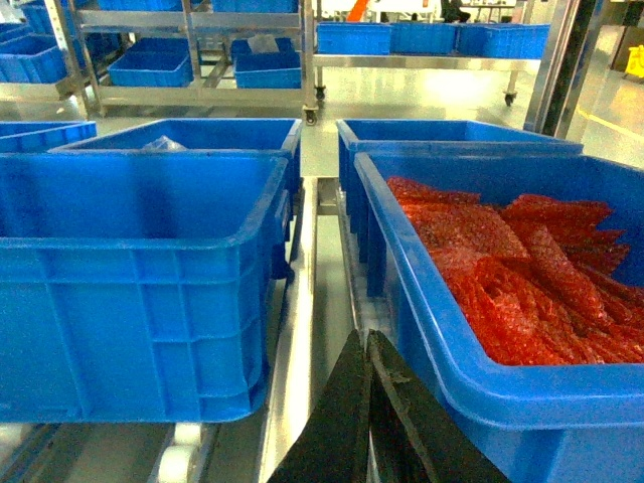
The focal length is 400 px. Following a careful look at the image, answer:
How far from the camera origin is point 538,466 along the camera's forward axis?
0.169 meters

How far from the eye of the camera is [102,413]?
32.1 cm

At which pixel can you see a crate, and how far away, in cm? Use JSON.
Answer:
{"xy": [473, 382], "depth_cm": 15.0}

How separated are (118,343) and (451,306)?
0.791ft

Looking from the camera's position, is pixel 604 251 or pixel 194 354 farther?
pixel 604 251

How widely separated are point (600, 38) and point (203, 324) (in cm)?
87.8

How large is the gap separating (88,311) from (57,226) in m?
0.394

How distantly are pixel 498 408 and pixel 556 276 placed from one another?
0.318 m

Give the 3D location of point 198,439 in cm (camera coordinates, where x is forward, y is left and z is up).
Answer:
(32.8, 10.7, -15.8)

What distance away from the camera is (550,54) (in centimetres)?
78.5

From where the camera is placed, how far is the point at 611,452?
16.5 centimetres

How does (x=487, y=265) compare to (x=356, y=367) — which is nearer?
(x=356, y=367)

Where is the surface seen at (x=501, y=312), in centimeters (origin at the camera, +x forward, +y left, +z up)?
(29.8, -12.8, -4.9)

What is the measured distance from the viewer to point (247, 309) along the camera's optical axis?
311 millimetres

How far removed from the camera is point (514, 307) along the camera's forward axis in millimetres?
304

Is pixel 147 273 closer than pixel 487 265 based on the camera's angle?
Yes

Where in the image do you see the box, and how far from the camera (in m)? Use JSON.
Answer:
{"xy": [142, 292], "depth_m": 0.276}

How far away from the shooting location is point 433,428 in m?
0.070

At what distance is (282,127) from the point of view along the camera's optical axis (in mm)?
992
